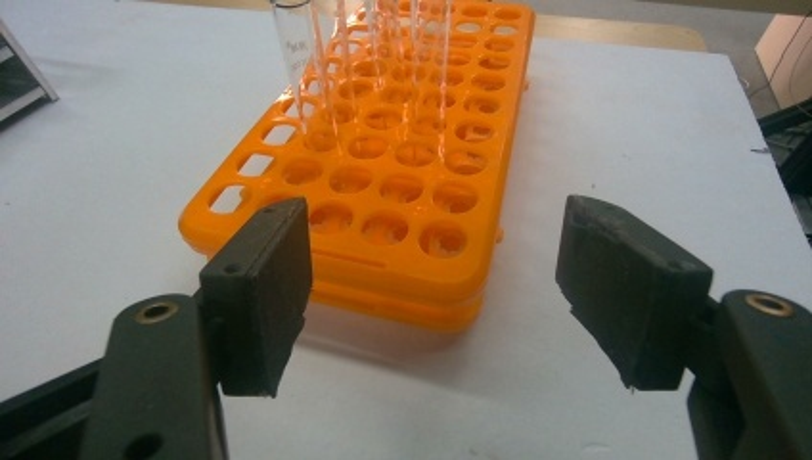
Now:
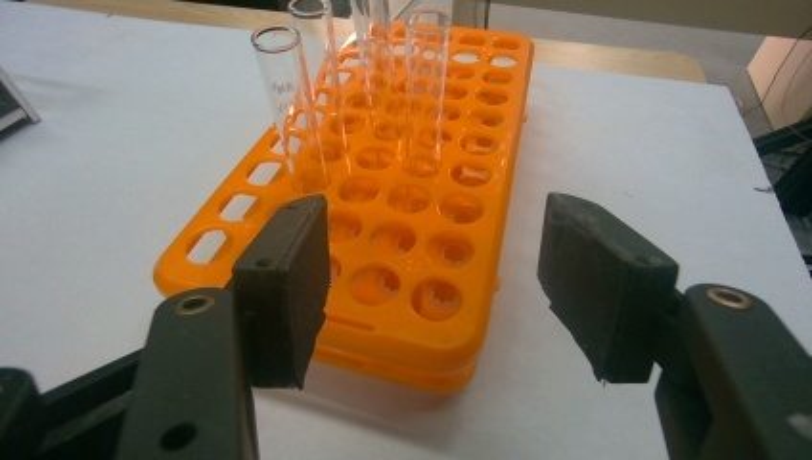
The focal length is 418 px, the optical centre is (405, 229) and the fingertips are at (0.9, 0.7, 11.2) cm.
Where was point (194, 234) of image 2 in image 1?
[215, 189]
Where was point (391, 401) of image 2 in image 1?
[401, 343]
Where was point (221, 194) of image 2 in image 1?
[238, 154]
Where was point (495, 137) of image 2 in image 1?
[496, 99]
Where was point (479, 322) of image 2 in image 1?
[483, 261]
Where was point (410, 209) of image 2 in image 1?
[417, 163]
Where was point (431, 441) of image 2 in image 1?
[440, 378]
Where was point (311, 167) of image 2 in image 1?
[323, 128]
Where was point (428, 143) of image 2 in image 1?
[433, 106]
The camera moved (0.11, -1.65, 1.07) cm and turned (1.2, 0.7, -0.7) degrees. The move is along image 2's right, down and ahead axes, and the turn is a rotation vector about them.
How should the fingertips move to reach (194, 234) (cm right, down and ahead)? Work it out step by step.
Match in image 1: (215, 189)
Lens distortion: small
Corrected for the turn = (215, 189) rotated by (-1.2, -0.7, 0.7) degrees = (210, 195)
Disparity in y = 195 − 234 = -39 px
Pixels from centre = 195 − 229 = -34 px
Depth = (focal length × move down − pixels from centre × move ahead) / disparity = (418 × (-1.65) − (-34) × 1.07) / (-39) = (-689.7 − (-36.38)) / (-39) = -653.32 / (-39) = 16.8 cm
Right of the camera = (x − centre x) × depth / focal length = (194 − 405) × 16.8 / 418 = -8.5 cm
Down from the camera = (y − centre y) × depth / focal length = (234 − 229) × 16.8 / 418 = 0.2 cm
Offset = (right, down, depth) − fingertips = (-8.5, 0.2, 16.8) − (0.9, 0.7, 11.2) = (-9.4, -0.5, 5.6) cm
If I closed now, would that point be between the fingertips? no
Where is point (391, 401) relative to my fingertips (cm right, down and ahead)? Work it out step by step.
Match in image 1: (401, 343)
Lens distortion: small
Corrected for the turn = (401, 343) rotated by (-1.2, -0.7, 0.7) degrees = (394, 352)
Disparity in y = 352 − 401 = -49 px
Pixels from centre = 352 − 229 = 123 px
Depth = (focal length × move down − pixels from centre × move ahead) / disparity = (418 × (-1.65) − 123 × 1.07) / (-49) = (-689.7 − 131.61) / (-49) = -821.31 / (-49) = 16.8 cm
Right of the camera = (x − centre x) × depth / focal length = (391 − 405) × 16.8 / 418 = -0.6 cm
Down from the camera = (y − centre y) × depth / focal length = (401 − 229) × 16.8 / 418 = 6.9 cm
Offset = (right, down, depth) − fingertips = (-0.6, 6.9, 16.8) − (0.9, 0.7, 11.2) = (-1.5, 6.2, 5.6) cm
If I closed now, would that point be between the fingertips? no
